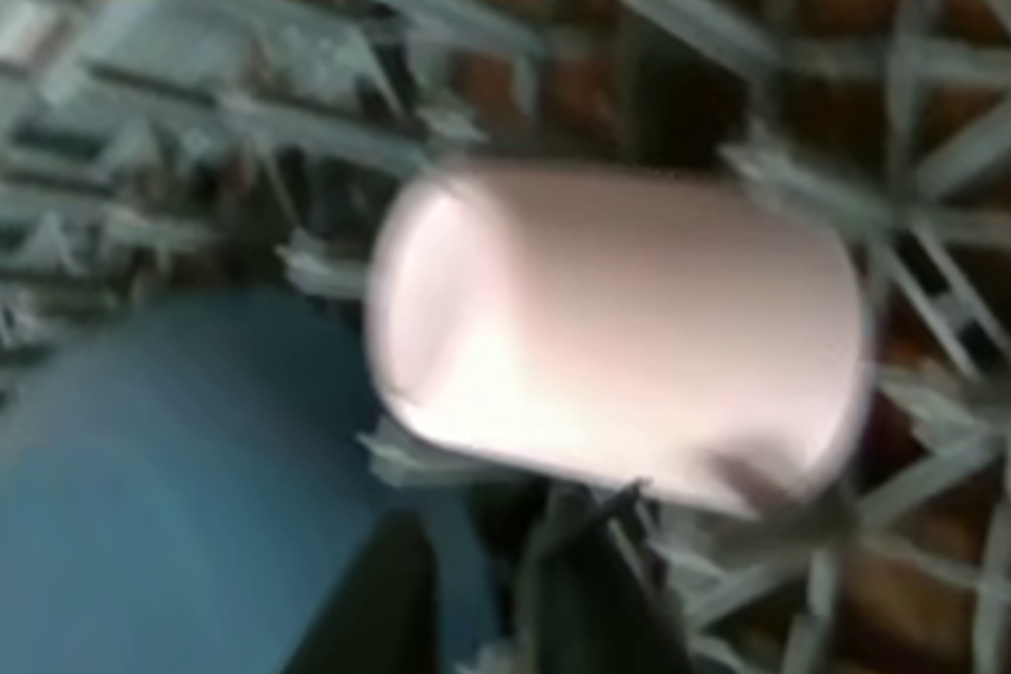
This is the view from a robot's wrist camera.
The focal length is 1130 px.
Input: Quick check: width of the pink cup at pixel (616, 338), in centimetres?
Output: 6.2 centimetres.
